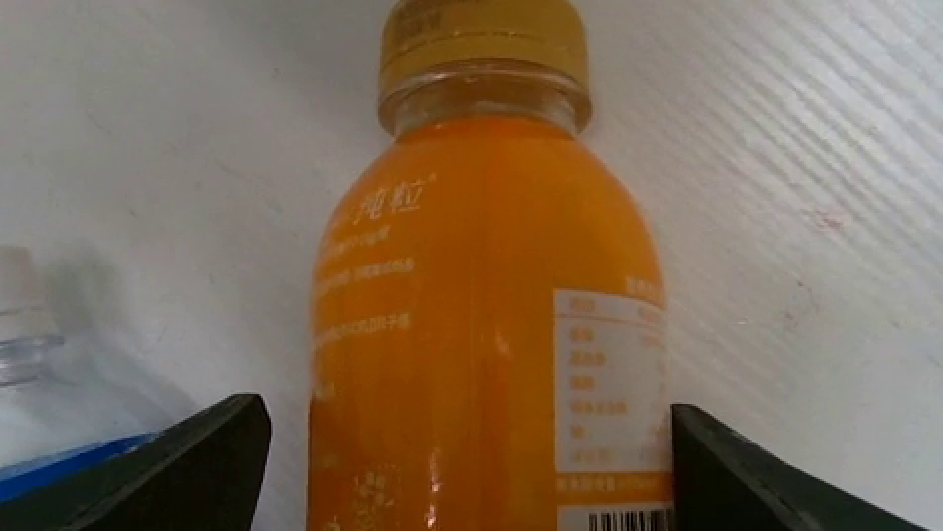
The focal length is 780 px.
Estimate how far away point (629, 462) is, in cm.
11.6
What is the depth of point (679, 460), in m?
0.138
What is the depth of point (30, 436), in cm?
15.4
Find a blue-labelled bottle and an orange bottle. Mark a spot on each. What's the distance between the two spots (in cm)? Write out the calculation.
Blue-labelled bottle: at (0, 426), depth: about 15.4 cm
Orange bottle: at (490, 524), depth: about 10.8 cm
Difference in the image plane: about 9.8 cm
Depth difference = 15.4 - 10.8 = 4.6 cm
Straight-line distance = sqrt(difference in the image plane^2 + depth difference^2) = sqrt(9.8^2 + 4.6^2) = 10.8 cm
